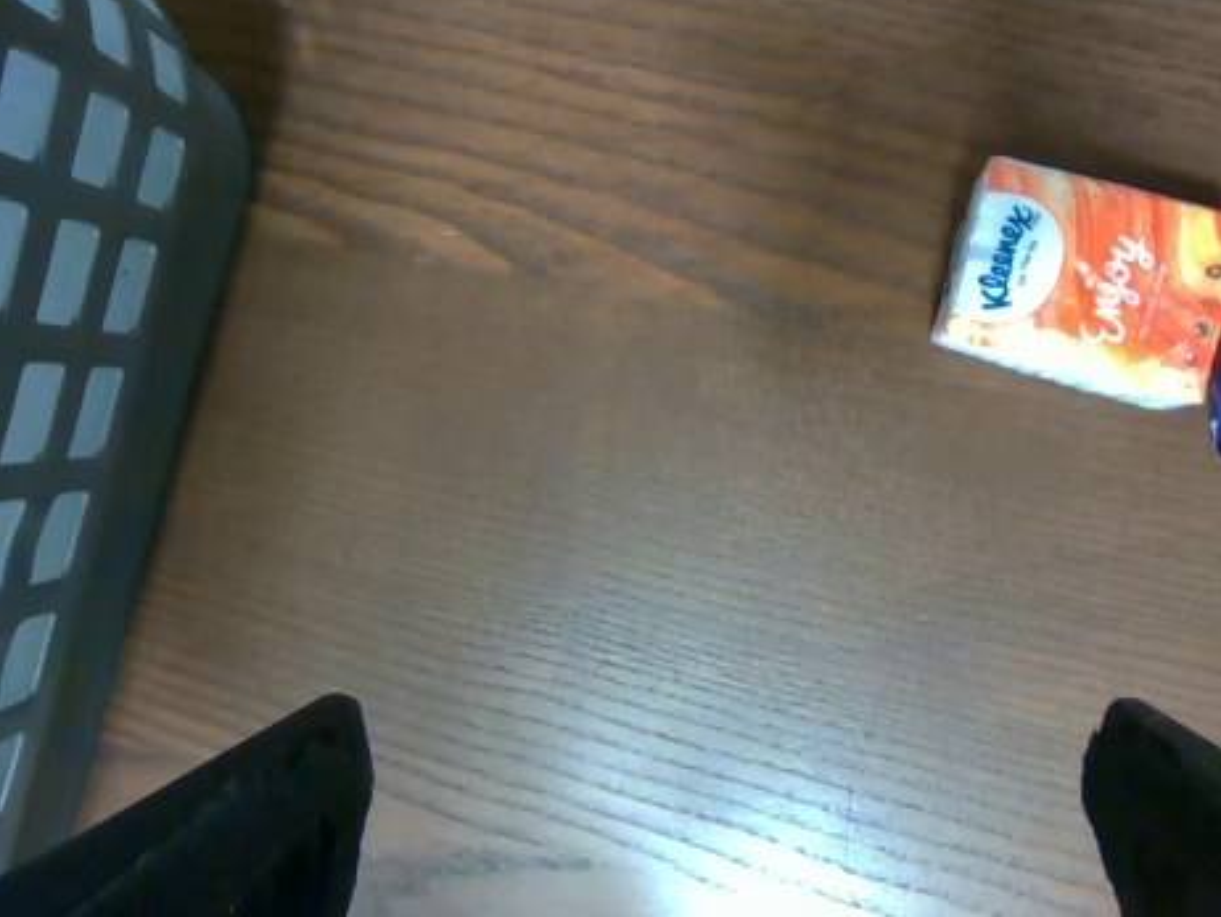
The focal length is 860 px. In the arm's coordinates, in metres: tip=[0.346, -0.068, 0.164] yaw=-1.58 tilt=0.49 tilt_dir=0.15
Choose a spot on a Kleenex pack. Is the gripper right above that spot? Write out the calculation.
Kleenex pack: at (1092, 286)
Going straight down, the gripper lands at: (762, 566)
Gap right in the image: about 0.088 m
Gap up in the image: about 0.082 m
Image right, in the arm's axes = (cos(yaw), sin(yaw)) = (cos(-1.58), sin(-1.58)) = (-0.009, -1.000)
Image up, in the arm's axes = (-sin(yaw), cos(yaw)) = (1.000, -0.009)
Move = gap right * image right + gap up * image up = 0.088 * (-0.009, -1.000) + 0.082 * (1.000, -0.009) = (0.081, -0.089) m
Target = tip + move = (0.346, -0.068) + (0.081, -0.089) = (0.427, -0.157) m
Length of the move = sqrt(0.081^2 + (-0.089)^2) = 0.120 m
Lined up (within 0.02 m)? 0.120 >= 0.02, so no
